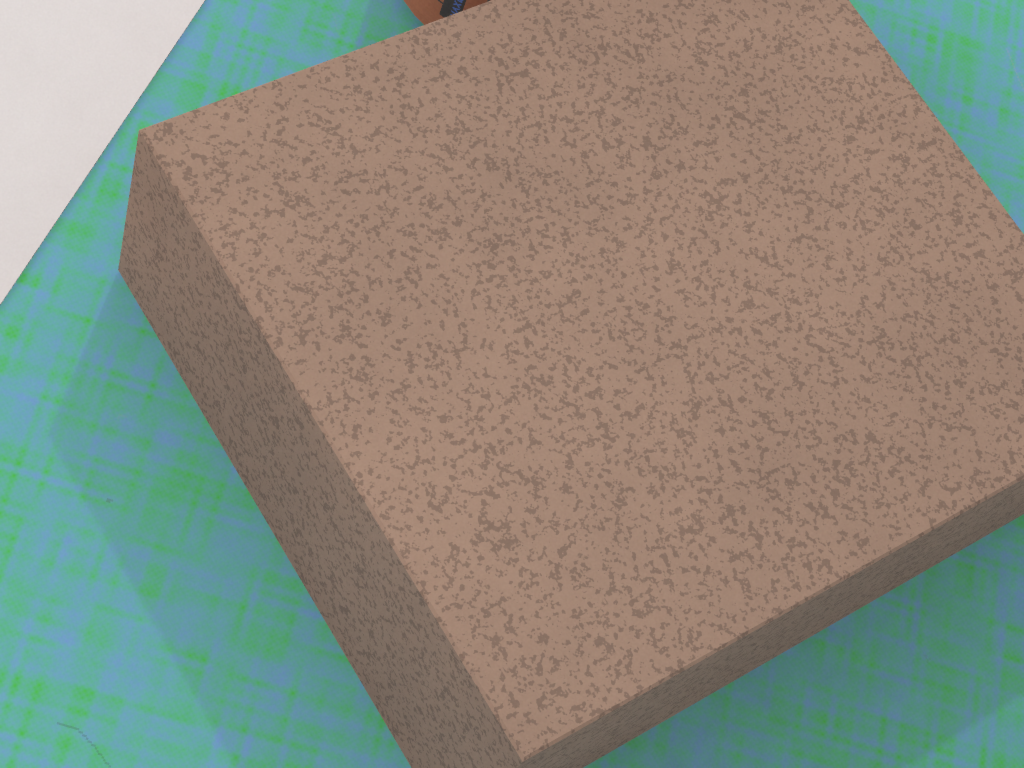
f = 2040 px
**Of the two, the spot at <802, 231> and the spot at <423, 577>, which one is farther back? Tell me briefly.**
I think the spot at <802, 231>.

**The spot at <575, 517> is how far from the camera, in centimeters? Round it. Tell me briefly.**
I'd estimate 53 centimetres.

**Measure the spot at <575, 517> to the spot at <372, 142>, straight line. [centimeters] Round it. Tell me briefly.**
Estimated: 12 centimetres.

